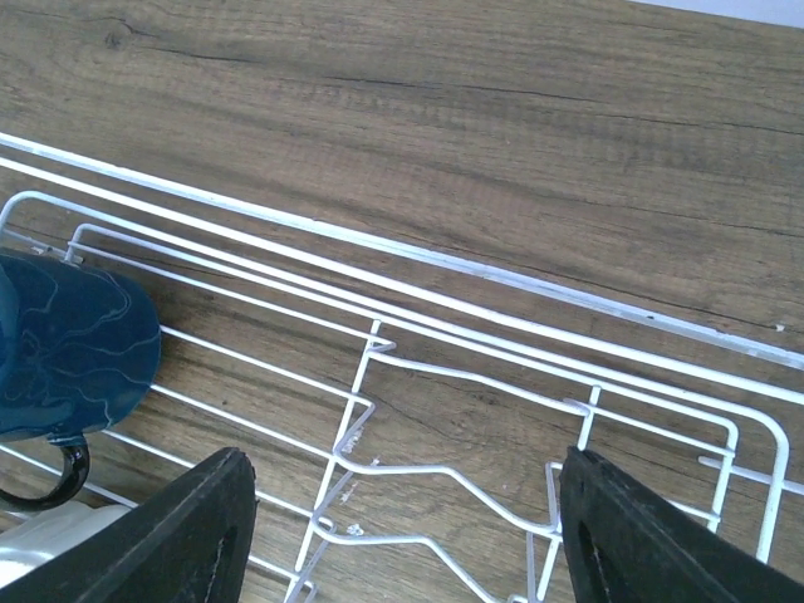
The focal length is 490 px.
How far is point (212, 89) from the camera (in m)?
0.307
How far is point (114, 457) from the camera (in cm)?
27.5
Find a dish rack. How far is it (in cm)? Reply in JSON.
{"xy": [148, 233], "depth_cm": 29.5}
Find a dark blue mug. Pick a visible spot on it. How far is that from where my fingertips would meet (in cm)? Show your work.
Where the fingertips would meet: at (407, 478), depth ≈ 9.5 cm
Dark blue mug: at (79, 327), depth ≈ 21.8 cm
Forward = object depth - fingertip depth = 21.8 - 9.5 = 12.3 cm
Right of the fingertips ≈ -14.5 cm
Down from the fingertips ≈ -2.3 cm
Straight-line distance = √(forward² + right² + down²) = √(12.3² + (-14.5)² + (-2.3)²) = 19.2 cm
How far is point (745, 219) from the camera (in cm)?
25.5
